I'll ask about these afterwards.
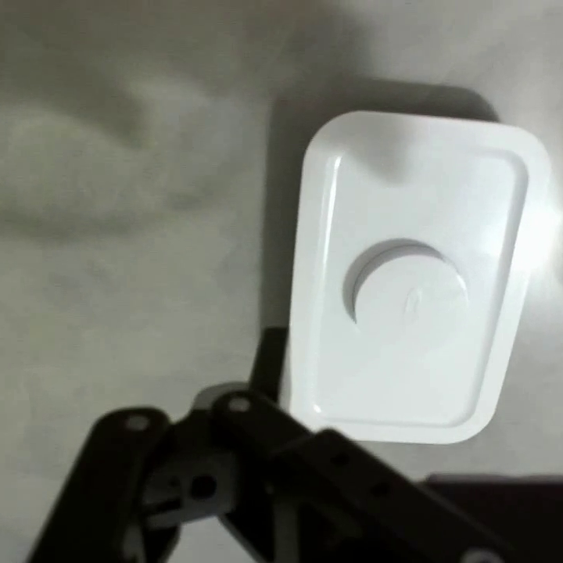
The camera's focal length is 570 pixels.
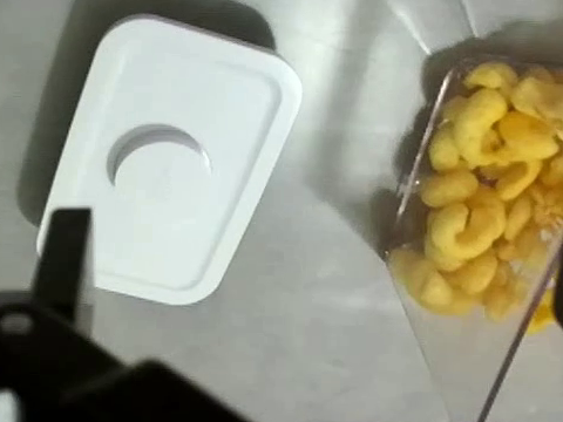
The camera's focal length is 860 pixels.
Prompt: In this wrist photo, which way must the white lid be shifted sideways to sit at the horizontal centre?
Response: Right.

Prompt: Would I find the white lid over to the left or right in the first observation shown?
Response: Right.

